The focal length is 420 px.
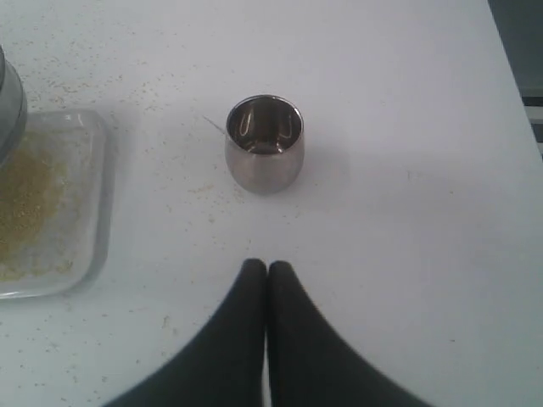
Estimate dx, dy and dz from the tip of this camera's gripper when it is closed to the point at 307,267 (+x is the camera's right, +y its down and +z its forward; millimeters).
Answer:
(34, 41, 256)

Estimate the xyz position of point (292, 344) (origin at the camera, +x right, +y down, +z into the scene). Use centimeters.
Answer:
(0.4, 2.9, 7.7)

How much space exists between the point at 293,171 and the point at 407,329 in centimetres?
16.6

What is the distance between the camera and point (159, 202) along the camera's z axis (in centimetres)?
41.2

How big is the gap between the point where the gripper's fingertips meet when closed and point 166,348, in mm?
258

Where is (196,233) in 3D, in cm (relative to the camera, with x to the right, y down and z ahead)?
(-7.0, 4.4, 39.4)

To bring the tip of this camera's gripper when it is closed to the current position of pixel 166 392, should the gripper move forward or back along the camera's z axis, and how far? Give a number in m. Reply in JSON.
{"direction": "back", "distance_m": 0.061}

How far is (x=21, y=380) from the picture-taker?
331mm

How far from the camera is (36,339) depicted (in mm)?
347

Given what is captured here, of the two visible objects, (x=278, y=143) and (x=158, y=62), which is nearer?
(x=278, y=143)

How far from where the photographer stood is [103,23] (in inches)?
21.59

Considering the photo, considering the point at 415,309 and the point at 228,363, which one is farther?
the point at 415,309

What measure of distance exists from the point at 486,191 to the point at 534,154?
0.243 ft

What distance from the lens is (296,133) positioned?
0.37 meters

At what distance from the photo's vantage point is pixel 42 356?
34.0 cm

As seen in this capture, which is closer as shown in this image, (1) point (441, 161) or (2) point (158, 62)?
(1) point (441, 161)

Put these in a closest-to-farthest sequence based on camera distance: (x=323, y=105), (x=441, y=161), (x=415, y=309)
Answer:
(x=415, y=309) < (x=441, y=161) < (x=323, y=105)

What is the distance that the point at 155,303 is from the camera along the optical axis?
36.1cm

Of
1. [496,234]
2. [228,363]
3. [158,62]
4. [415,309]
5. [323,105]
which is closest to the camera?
[228,363]

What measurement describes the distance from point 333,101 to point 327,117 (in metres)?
0.03

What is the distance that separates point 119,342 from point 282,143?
0.23m

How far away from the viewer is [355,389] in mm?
63

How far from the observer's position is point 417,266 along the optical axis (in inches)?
14.78

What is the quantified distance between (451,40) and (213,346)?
550 mm

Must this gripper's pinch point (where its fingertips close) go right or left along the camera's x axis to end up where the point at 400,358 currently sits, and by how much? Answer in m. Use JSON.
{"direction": "right", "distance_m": 0.104}

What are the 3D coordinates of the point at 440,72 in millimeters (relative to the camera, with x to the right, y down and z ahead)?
(201, -134, 497)

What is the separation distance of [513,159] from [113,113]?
0.43 m
